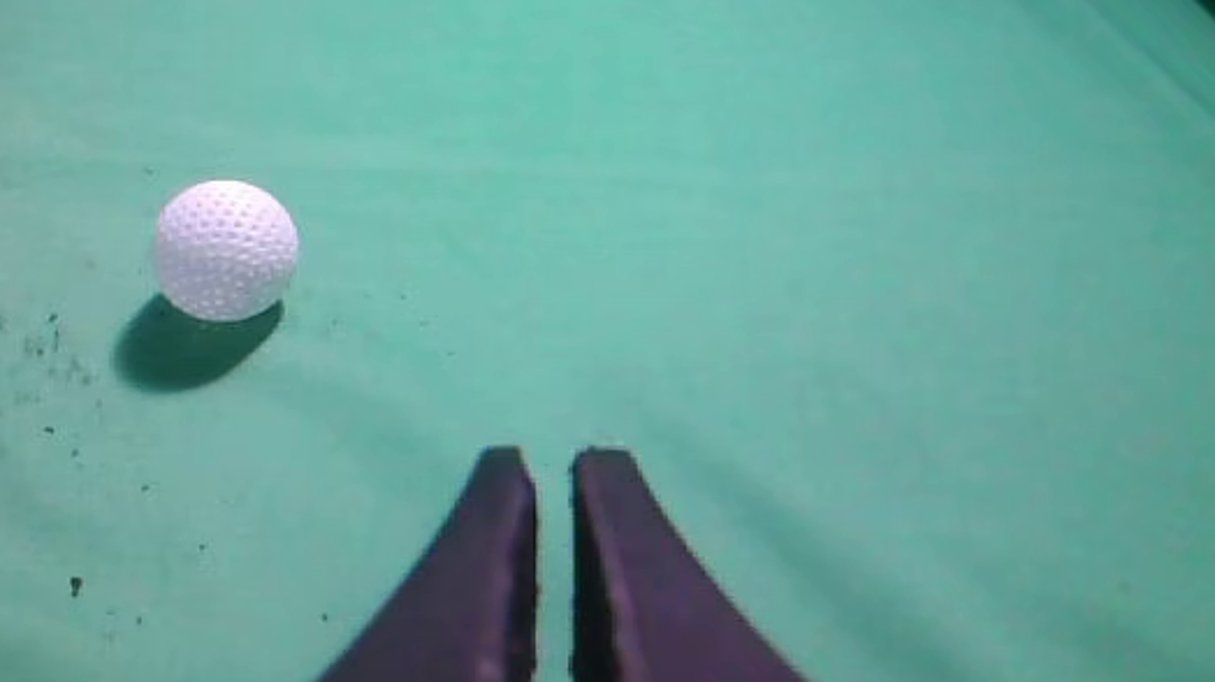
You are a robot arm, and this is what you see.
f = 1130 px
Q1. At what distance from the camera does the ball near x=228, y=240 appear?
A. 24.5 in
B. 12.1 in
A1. B.

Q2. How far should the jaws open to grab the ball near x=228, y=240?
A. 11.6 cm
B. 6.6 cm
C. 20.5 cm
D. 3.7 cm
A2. D.

